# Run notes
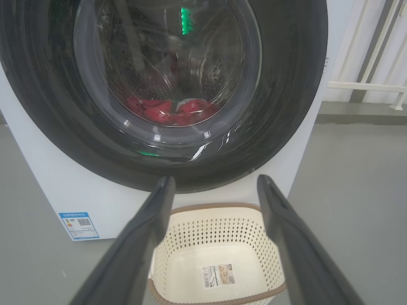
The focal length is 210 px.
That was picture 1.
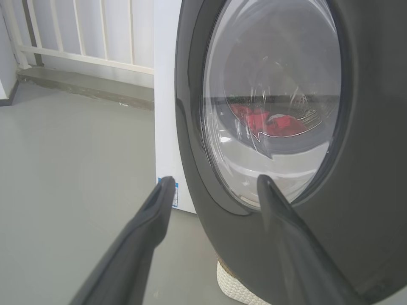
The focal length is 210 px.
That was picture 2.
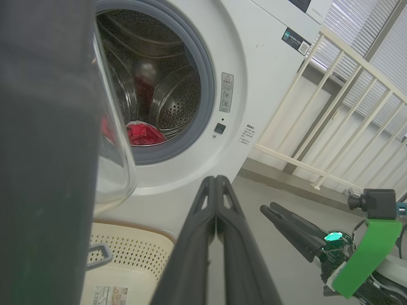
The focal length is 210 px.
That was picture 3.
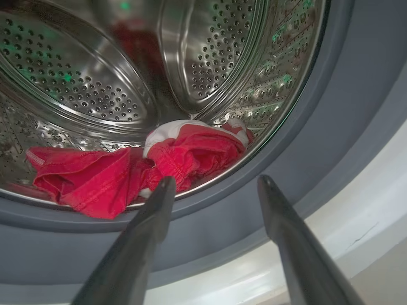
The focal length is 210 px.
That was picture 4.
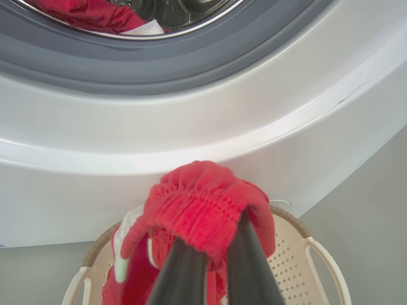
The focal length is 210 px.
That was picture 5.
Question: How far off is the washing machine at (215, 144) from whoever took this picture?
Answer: 228 mm

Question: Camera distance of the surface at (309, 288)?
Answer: 280 mm

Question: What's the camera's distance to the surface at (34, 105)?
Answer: 189 mm

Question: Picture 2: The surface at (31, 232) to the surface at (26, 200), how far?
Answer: 121 mm

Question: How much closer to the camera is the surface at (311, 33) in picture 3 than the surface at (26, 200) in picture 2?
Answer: 224 mm

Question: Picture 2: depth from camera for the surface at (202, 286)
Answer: 479 mm

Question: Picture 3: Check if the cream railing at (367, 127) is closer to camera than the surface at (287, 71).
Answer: no

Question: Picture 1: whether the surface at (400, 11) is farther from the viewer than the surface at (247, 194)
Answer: yes

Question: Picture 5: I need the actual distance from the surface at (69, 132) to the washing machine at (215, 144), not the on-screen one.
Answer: 149 mm

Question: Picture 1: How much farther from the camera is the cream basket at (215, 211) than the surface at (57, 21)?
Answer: 211 mm

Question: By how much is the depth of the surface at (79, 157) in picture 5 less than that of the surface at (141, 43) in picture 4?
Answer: 149 mm

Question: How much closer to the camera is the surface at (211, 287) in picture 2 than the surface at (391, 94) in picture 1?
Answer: 806 mm

